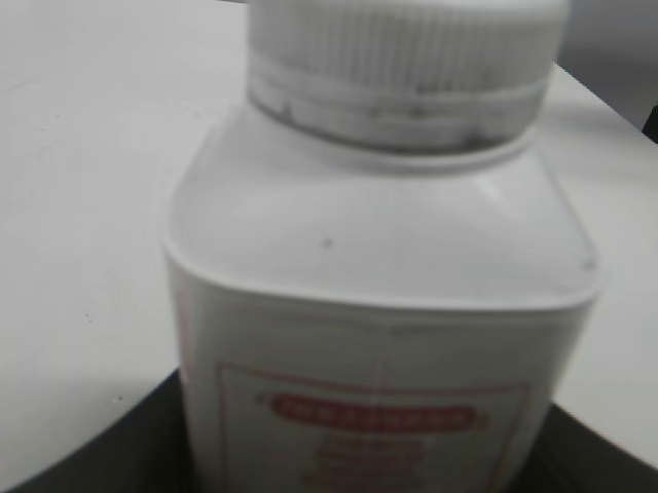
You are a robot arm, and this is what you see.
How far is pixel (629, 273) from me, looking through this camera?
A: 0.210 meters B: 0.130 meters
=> A: 0.210 meters
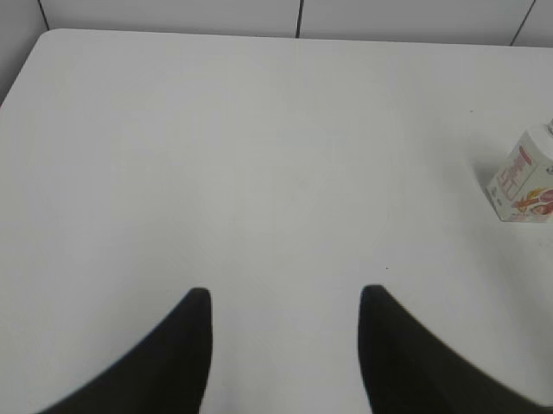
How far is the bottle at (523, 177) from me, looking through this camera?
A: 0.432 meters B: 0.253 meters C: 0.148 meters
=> A: 0.432 meters
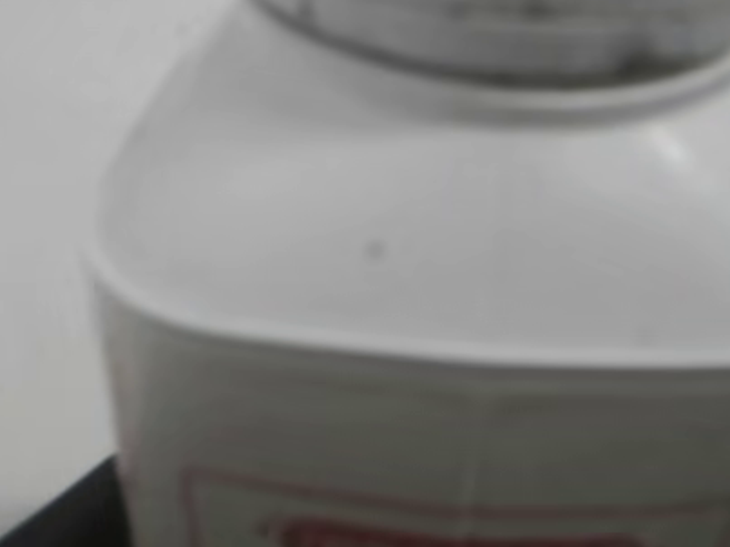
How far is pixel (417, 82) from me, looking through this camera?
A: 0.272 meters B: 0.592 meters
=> A: 0.272 meters
